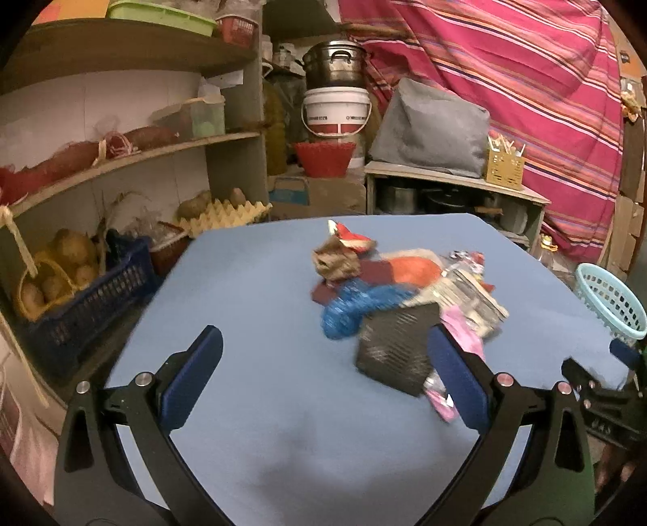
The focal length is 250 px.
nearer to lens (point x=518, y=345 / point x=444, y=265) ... Point x=518, y=345.
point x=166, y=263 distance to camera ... 0.516 metres.
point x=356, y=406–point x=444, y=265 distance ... 0.251 metres.
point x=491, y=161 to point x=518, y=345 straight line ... 0.792 metres.
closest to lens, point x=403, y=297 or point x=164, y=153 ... Point x=403, y=297.
